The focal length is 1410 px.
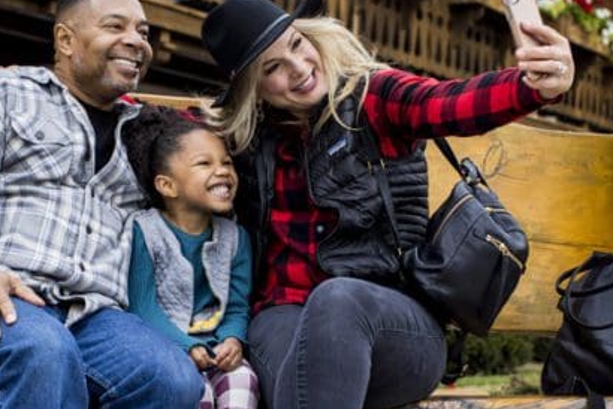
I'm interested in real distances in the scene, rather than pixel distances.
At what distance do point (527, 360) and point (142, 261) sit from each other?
9537mm

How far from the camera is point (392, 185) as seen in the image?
3113 mm

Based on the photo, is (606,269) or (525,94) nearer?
(525,94)

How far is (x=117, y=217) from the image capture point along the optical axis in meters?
3.07

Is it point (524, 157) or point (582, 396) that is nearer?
point (582, 396)

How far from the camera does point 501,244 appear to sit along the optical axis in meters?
2.99

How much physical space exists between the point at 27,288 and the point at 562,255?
1.81 m

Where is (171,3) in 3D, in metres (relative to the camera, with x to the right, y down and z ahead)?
(-0.86, -1.27, 8.93)

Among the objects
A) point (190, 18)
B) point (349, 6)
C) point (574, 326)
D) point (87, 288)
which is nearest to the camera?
point (87, 288)

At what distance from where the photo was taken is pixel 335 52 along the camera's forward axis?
3.16m

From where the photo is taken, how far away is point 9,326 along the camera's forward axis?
101 inches

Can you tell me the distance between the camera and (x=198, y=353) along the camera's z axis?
2.94 meters

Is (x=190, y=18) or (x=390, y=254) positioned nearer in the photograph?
(x=390, y=254)

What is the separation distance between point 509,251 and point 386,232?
27 centimetres

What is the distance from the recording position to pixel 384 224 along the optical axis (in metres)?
3.08

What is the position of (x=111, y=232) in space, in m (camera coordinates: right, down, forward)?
(-0.42, 0.06, 3.02)

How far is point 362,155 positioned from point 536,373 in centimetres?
719

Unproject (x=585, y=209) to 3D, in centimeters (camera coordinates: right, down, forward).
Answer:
(79, 2, 405)

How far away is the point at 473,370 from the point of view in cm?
1106

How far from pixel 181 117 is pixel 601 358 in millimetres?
1158

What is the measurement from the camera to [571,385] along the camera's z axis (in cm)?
344

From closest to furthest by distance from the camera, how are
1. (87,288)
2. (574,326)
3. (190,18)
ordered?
1. (87,288)
2. (574,326)
3. (190,18)

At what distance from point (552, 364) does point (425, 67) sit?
27.3 ft
